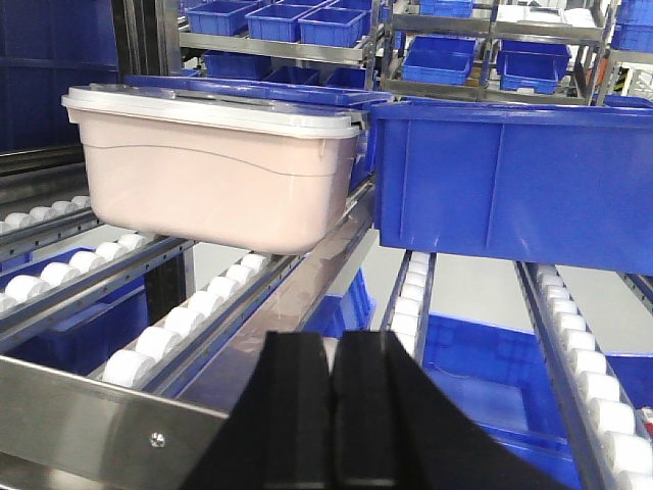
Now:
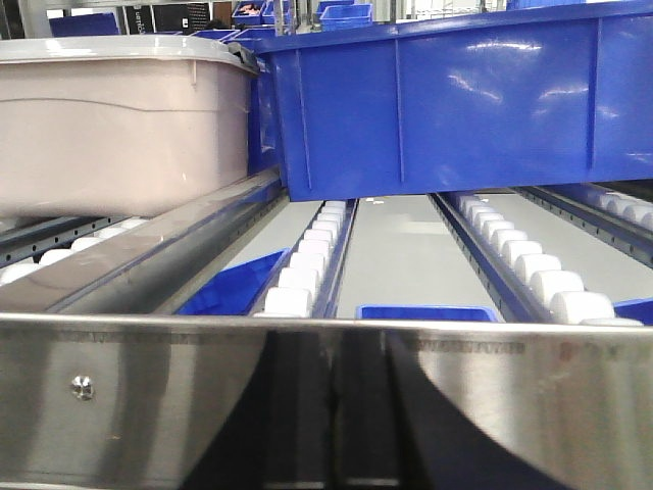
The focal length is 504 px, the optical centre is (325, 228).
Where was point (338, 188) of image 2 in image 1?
[426, 243]
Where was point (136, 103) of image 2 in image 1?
[271, 166]
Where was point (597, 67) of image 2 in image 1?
out of view
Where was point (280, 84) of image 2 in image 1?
[389, 147]
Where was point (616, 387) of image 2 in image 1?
out of view
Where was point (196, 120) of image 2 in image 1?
[317, 183]
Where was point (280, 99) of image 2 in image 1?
[386, 158]
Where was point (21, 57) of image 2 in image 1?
[185, 120]
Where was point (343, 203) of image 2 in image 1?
[427, 256]
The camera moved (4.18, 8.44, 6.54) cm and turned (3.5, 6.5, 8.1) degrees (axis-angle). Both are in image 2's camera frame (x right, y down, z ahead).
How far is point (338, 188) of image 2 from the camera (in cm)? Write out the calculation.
In image 1: (426, 243)
Lens distortion: small
Without the rotation = (426, 243) rotated by (-3.5, -6.5, -8.1) degrees = (371, 263)
Disparity in y = 263 - 188 = 75 px
Pixels from centre = 263 - 228 = 35 px
Depth = (focal length * move down - pixels from centre * move ahead) / disparity = (504 * 8.44 - 35 * 6.54) / 75 = (4253.76 - 228.9) / 75 = 4024.86 / 75 = 53.7 cm
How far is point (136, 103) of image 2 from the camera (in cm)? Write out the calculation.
In image 1: (271, 166)
Lens distortion: small
Without the rotation = (271, 166) rotated by (-3.5, -6.5, -8.1) degrees = (207, 208)
Disparity in y = 208 - 103 = 105 px
Pixels from centre = 208 - 228 = -20 px
Depth = (focal length * move down - pixels from centre * move ahead) / disparity = (504 * 8.44 - (-20) * 6.54) / 105 = (4253.76 - (-130.8)) / 105 = 4384.56 / 105 = 41.8 cm
